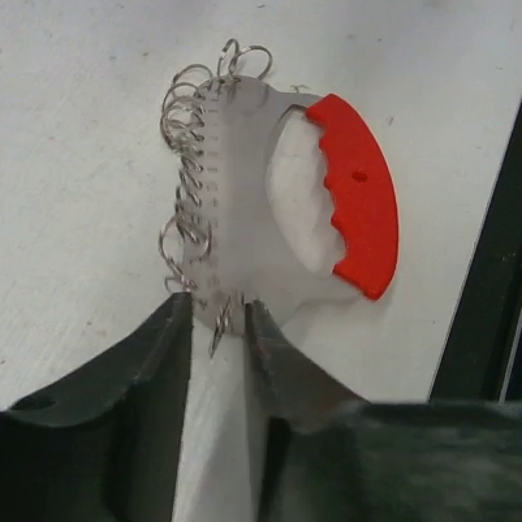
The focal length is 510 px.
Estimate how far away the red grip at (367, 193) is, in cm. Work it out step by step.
Real span ~ 2.9 cm
Edge pixels: (333, 200), (393, 189)
Apparent span = sqrt((393 - 333)**2 + (200 - 189)**2) = 61 px
Depth = focal length * real span / apparent span = 510 * 2.9 / 61 = 24.2 cm
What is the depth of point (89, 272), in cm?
22.9
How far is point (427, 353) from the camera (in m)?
0.211
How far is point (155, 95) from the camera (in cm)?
26.6
